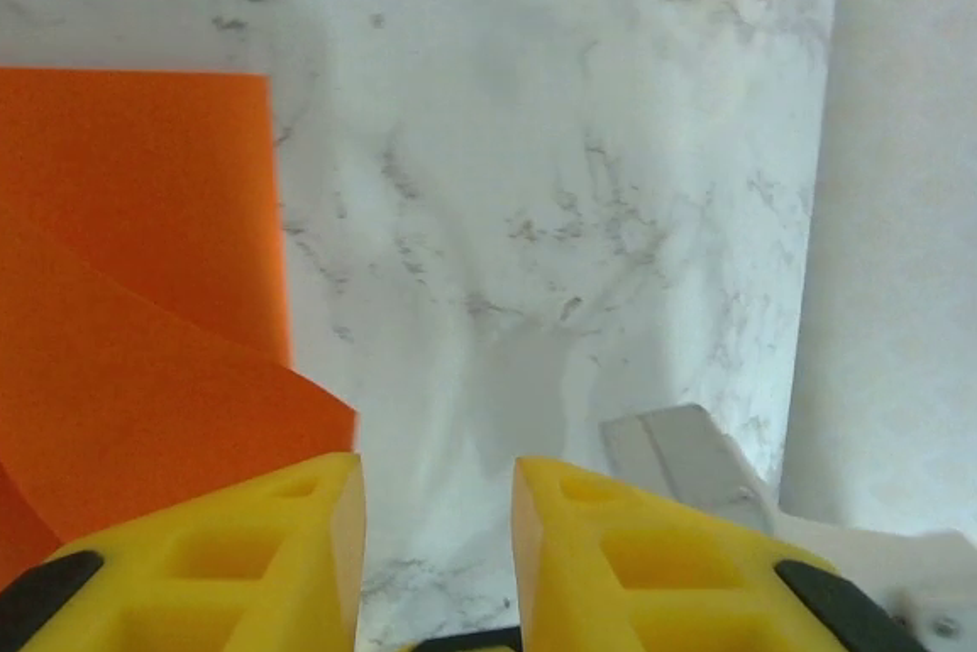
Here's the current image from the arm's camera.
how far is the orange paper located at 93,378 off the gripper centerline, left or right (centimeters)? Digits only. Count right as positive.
-6
